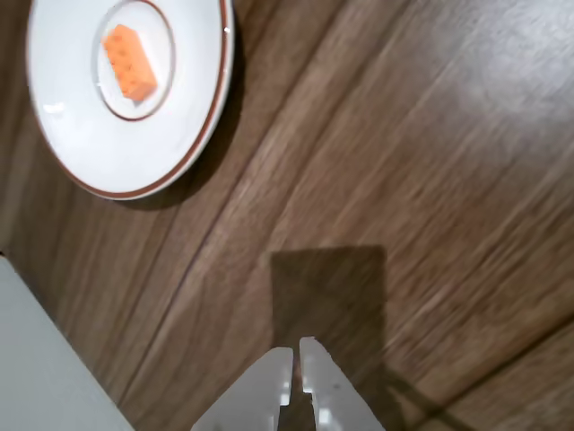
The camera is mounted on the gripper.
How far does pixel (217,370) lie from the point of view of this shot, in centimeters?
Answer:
19.6
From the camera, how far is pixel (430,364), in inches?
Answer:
5.2
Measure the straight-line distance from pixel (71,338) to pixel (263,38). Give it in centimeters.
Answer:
29.1
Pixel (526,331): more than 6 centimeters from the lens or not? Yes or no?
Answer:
Yes.
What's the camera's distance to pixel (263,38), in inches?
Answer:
5.9
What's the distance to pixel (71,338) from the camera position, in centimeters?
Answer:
28.6
